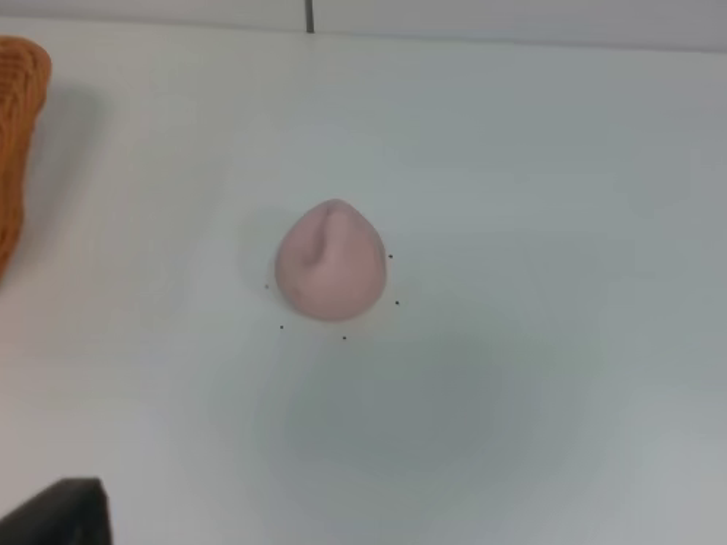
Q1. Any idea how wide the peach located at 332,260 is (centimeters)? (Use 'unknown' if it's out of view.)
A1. roughly 6.1 cm

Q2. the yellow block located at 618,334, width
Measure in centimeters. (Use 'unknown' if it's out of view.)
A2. unknown

